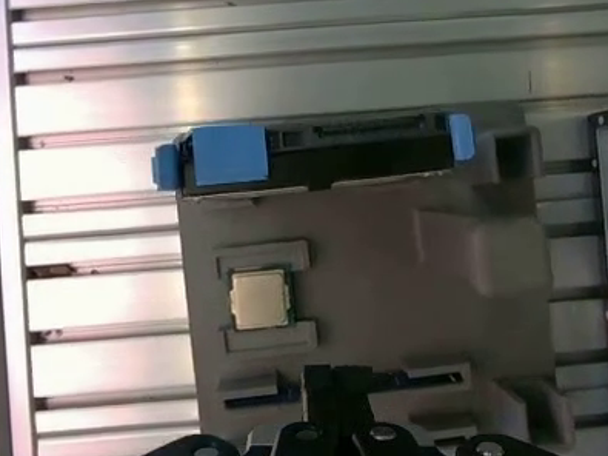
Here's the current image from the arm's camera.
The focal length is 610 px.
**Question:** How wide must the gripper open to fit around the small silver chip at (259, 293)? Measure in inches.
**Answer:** In reality, the small silver chip at (259, 293) is 1.3 inches wide.

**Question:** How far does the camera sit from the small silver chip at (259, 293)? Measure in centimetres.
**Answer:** The small silver chip at (259, 293) appears at a camera distance of 35.4 centimetres.

